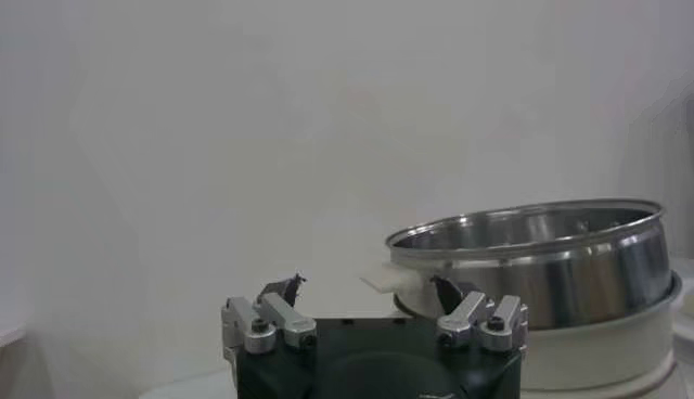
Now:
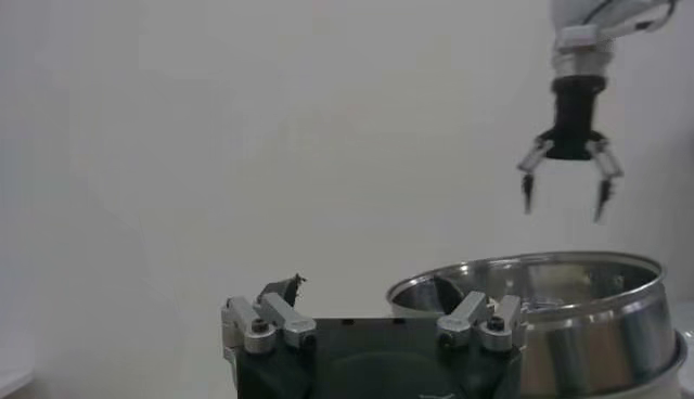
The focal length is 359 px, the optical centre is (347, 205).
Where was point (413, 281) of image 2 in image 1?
[412, 231]
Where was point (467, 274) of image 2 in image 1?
[467, 226]
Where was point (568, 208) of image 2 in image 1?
[565, 168]
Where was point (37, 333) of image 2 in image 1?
[33, 289]
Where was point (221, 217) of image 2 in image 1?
[216, 173]
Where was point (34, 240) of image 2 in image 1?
[23, 195]
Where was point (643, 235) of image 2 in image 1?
[638, 196]
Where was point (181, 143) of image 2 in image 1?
[172, 97]
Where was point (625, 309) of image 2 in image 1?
[622, 242]
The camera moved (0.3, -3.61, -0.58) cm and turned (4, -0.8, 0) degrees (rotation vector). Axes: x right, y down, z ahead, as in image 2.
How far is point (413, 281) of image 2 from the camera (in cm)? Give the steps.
Same point in image 1: (412, 231)
Lens distortion: small
Without the rotation = (412, 231) rotated by (-4, 0.8, 0) degrees = (418, 256)
Shift in y = 256 − 281 = -25 px
Pixels from centre = 256 − 205 = 51 px
Depth = (focal length × move down − pixels from centre × move ahead) ÷ shift = (359 × (-3.61) − 51 × (-0.58)) ÷ (-25) = (-1295.99 − (-29.58)) ÷ (-25) = -1266.41 ÷ (-25) = 50.7 cm
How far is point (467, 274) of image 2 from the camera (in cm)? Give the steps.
Same point in image 1: (467, 226)
Lens distortion: small
Without the rotation = (467, 226) rotated by (-4, 0.8, 0) degrees = (473, 251)
Shift in y = 251 − 274 = -23 px
Pixels from centre = 251 − 205 = 46 px
Depth = (focal length × move down − pixels from centre × move ahead) ÷ shift = (359 × (-3.61) − 46 × (-0.58)) ÷ (-23) = (-1295.99 − (-26.68)) ÷ (-23) = -1269.31 ÷ (-23) = 55.2 cm
